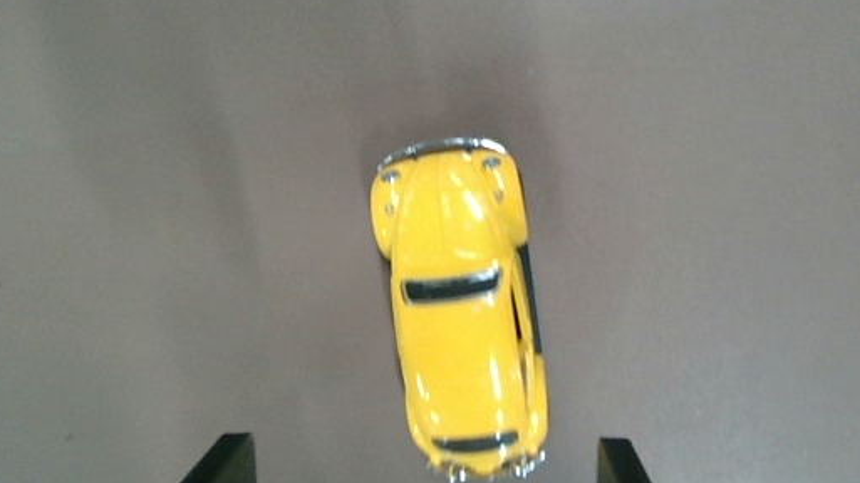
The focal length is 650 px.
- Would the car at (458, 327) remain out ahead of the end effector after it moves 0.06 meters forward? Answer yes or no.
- no
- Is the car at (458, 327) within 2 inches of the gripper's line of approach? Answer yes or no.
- yes
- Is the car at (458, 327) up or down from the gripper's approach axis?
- up
